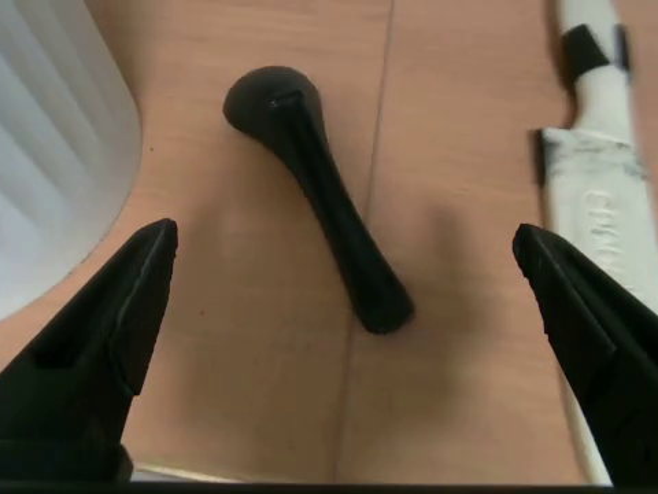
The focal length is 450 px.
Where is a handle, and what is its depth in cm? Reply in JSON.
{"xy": [594, 33], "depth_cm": 28.2}
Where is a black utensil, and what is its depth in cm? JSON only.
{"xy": [273, 100], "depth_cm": 22.1}
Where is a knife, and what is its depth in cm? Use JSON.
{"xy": [596, 187], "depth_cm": 23.0}
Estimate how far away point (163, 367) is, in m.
0.187
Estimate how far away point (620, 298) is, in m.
0.091
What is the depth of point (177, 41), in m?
0.264
